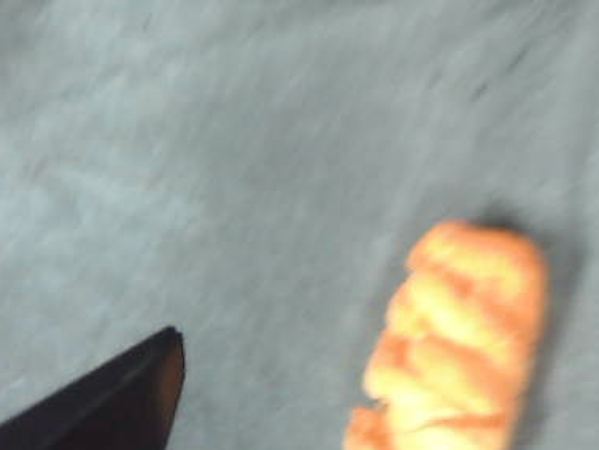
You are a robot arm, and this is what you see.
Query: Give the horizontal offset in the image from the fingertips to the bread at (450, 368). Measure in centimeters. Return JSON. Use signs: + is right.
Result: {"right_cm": 1.6}
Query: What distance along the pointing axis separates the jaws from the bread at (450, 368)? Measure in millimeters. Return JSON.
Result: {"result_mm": 105}
